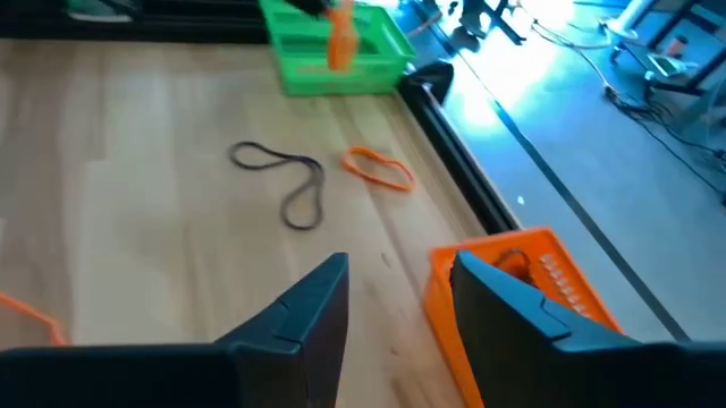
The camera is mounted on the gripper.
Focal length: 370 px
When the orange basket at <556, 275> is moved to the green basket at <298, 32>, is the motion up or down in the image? Up.
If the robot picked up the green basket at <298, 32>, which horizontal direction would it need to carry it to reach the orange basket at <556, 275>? Right.
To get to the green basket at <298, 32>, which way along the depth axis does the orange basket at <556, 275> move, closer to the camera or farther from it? Farther.
